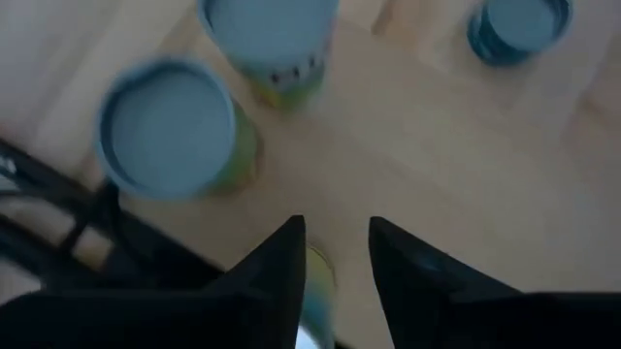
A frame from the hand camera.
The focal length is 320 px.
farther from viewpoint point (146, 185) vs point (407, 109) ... Point (407, 109)
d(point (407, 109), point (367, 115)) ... 2.9 centimetres
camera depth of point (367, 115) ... 22.7 centimetres
